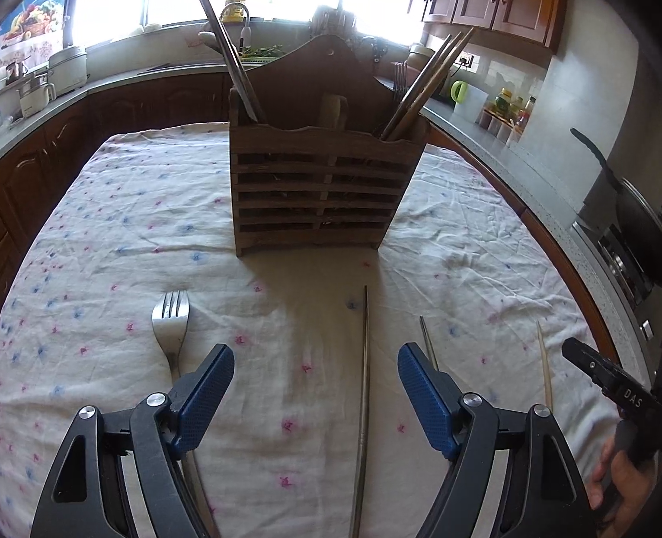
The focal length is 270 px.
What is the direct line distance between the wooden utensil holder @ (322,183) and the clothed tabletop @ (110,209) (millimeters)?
I'd say 248 millimetres.

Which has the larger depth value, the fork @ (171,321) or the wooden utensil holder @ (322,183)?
The wooden utensil holder.

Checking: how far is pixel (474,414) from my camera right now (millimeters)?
Estimated at 64 millimetres.

